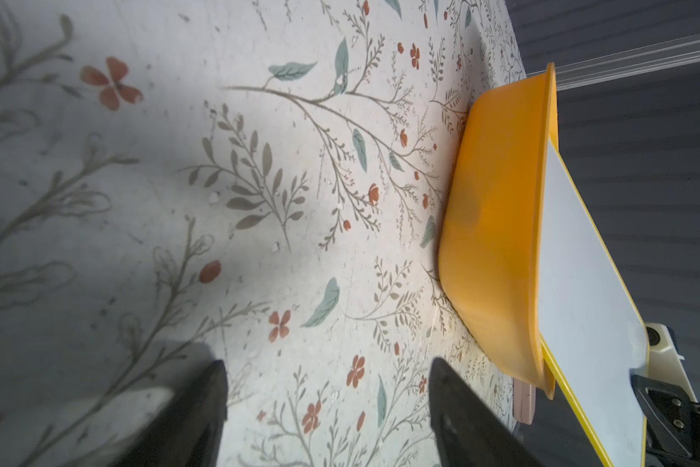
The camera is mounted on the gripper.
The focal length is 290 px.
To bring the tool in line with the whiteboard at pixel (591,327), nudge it right.
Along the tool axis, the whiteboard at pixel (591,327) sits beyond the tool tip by 14.1 centimetres.
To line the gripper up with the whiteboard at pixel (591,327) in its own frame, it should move 26.4 centimetres right and 13.6 centimetres down.
